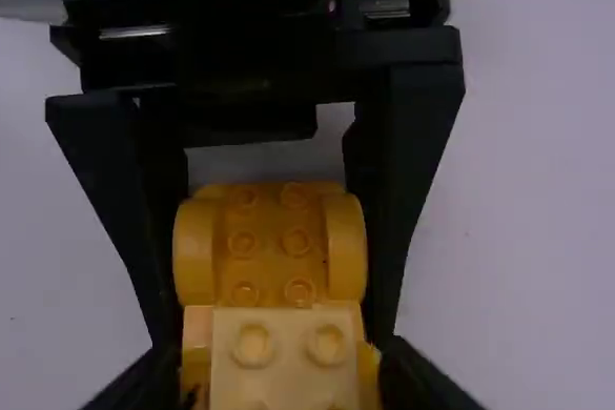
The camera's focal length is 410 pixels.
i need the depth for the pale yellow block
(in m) 0.087 m or so.
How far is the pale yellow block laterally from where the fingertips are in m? Roughly 0.002 m to the right.
